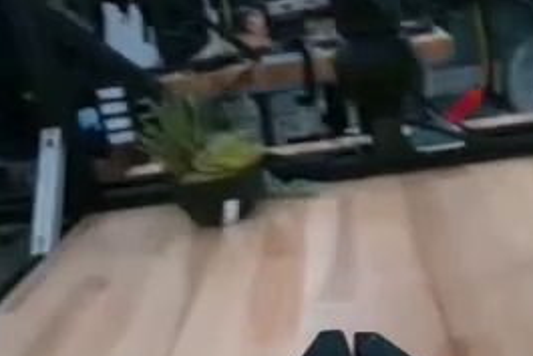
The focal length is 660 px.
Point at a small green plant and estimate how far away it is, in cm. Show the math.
Location: (204, 155)
Edges: (175, 179), (210, 125)
Span in pixels = sqrt((210 - 175)^2 + (179 - 125)^2) = 64 px
Physical span: about 6.8 cm
Depth = focal length * physical span / span in pixels = 660 * 6.8 / 64 = 70.1 cm
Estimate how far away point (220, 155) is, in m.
0.664
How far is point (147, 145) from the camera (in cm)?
69.6
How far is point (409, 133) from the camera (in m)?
0.751
